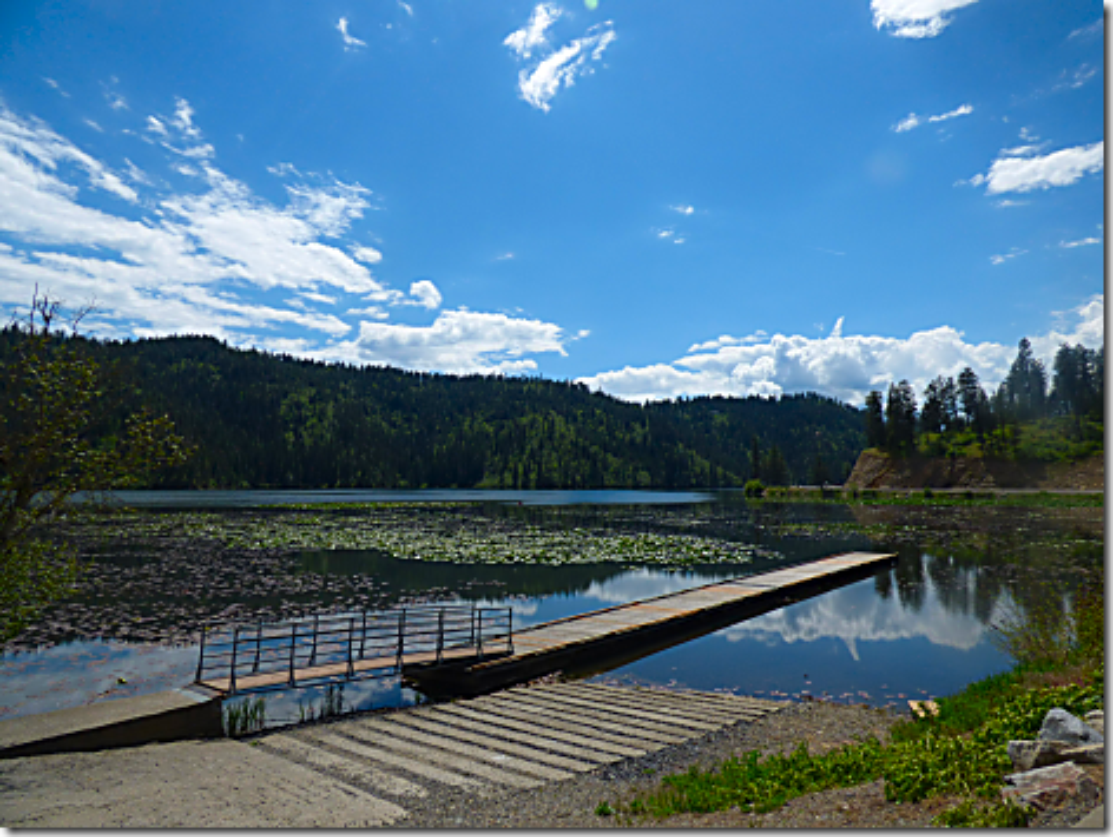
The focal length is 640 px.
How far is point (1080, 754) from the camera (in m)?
5.455
